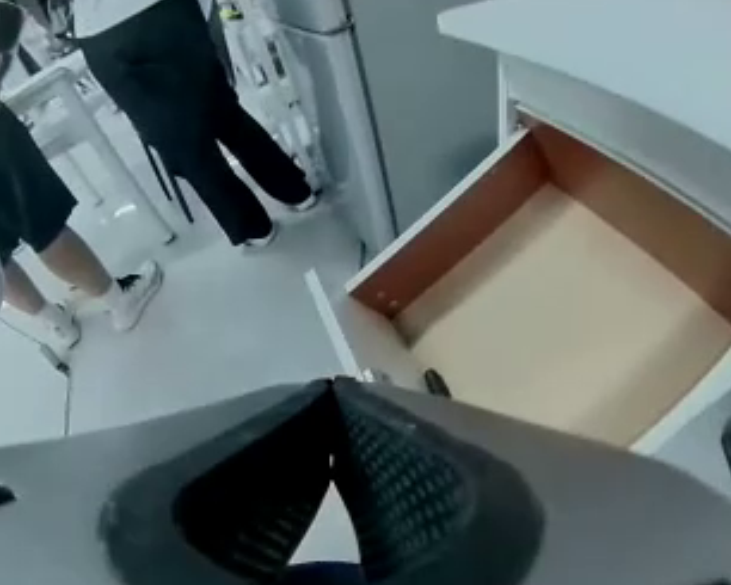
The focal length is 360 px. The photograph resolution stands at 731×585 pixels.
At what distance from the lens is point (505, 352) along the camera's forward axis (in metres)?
0.388

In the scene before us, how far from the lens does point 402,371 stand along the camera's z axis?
373 mm

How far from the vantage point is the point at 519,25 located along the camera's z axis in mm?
231

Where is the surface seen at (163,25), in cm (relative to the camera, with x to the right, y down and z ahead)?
(-45.0, -57.2, 58.2)

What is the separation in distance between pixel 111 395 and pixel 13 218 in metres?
0.577

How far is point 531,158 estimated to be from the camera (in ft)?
1.237

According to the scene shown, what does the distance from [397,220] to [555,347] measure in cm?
59.0

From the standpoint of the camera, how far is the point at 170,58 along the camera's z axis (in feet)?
2.130

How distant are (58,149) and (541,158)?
4.470ft

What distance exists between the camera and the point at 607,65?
17.6cm

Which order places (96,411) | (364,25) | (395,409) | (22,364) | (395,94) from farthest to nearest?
(22,364), (96,411), (395,94), (364,25), (395,409)

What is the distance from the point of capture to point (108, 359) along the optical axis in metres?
1.034

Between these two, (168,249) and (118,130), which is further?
(118,130)

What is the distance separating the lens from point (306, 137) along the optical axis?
1115mm

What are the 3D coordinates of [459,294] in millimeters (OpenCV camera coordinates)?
(114, 5, 441)

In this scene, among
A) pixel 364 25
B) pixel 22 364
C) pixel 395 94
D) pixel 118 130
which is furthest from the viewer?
pixel 118 130

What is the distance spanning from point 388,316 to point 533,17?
36.8 centimetres

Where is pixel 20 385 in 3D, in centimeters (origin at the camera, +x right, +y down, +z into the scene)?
(-119.3, 40.7, 99.6)

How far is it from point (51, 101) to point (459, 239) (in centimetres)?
128.3

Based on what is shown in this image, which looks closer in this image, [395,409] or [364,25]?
[395,409]

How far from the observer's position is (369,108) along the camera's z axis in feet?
2.089

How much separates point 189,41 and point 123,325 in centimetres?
89.8

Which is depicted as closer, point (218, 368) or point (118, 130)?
point (218, 368)
